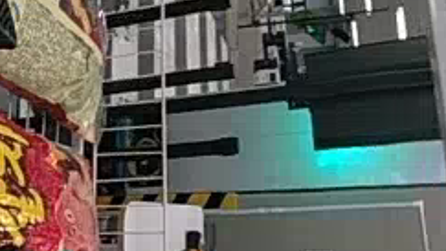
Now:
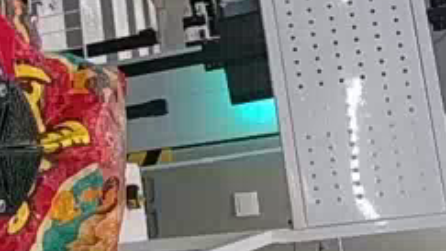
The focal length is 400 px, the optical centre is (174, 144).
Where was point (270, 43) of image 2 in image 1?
[443, 61]
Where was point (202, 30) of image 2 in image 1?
[273, 73]
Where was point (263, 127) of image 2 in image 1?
[350, 178]
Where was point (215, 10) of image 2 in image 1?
[288, 54]
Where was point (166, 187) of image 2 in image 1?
[227, 237]
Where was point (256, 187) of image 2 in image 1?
[331, 247]
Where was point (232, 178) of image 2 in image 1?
[303, 234]
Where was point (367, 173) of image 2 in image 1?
out of view
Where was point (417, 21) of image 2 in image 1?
out of view
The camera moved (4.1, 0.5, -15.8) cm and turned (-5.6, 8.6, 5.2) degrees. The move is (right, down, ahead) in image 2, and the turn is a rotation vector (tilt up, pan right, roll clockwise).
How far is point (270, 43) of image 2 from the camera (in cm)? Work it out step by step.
In image 1: (443, 61)
Lens distortion: small
With the camera's turn undone = (443, 61) rotated by (5.6, -8.6, -5.2) degrees = (360, 8)
Disparity in x = 360 − 270 = 90 px
Pixels from centre = 360 − 174 = 186 px
Depth = (focal length × move right − pixels from centre × move ahead) / disparity = (400 × 4.1 − 186 × (-15.8)) / 90 = (1640 − (-2938.8)) / 90 = 4578.8 / 90 = 50.9 cm
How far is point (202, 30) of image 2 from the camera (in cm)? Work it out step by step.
In image 1: (273, 73)
Lens distortion: small
With the camera's turn undone = (273, 73) rotated by (5.6, -8.6, -5.2) degrees = (204, 28)
Disparity in x = 204 − 202 = 2 px, too small to triangulate
Depth ≈ 943.6 cm
